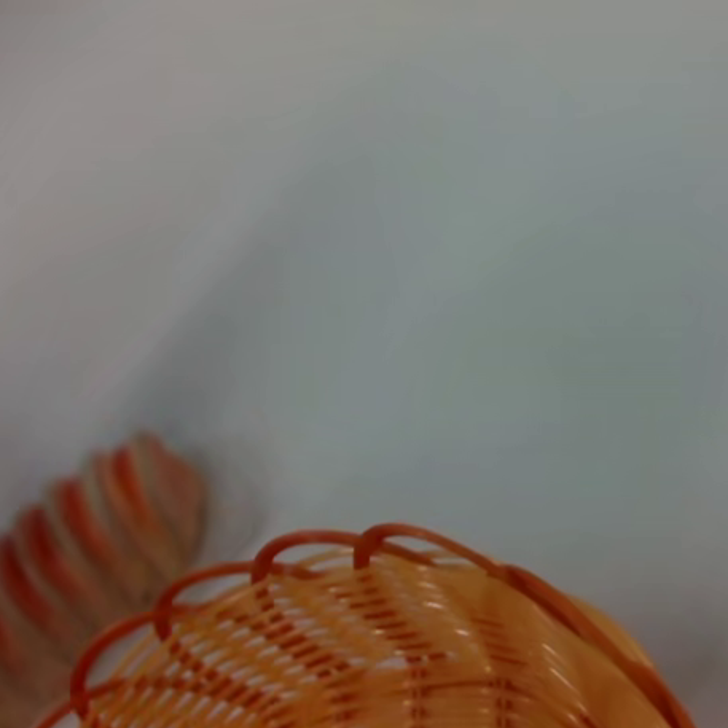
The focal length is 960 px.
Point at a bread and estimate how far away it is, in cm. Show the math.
Pixel: (80, 564)
Opposite edges: (2, 535), (100, 632)
Size in pixels = sqrt((100 - 2)^2 + (632 - 535)^2) = 138 px
Real size ≈ 5.3 cm
Depth = focal length * real size / size in pixels = 960 * 5.3 / 138 = 36.9 cm
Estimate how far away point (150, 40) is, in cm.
57.5
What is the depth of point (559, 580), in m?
0.29
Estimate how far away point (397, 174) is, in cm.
42.3
